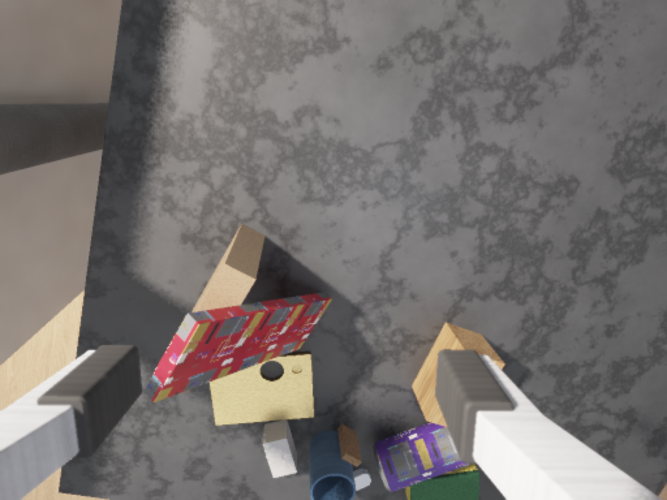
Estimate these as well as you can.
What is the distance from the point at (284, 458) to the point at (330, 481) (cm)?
about 7.5 cm
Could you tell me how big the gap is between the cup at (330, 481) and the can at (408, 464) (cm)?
about 3.3 cm
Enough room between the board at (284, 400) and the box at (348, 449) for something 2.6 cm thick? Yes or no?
yes
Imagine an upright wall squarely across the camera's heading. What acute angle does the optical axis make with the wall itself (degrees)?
about 19°
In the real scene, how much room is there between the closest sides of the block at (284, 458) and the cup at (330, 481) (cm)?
about 1.8 cm
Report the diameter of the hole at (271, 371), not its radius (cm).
about 3.2 cm
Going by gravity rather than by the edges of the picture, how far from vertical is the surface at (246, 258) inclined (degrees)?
about 0°
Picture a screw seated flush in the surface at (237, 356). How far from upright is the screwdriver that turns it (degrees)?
about 54°
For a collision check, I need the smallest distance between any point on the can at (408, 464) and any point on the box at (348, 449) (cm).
about 2.2 cm
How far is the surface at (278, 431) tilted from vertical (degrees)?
about 0°
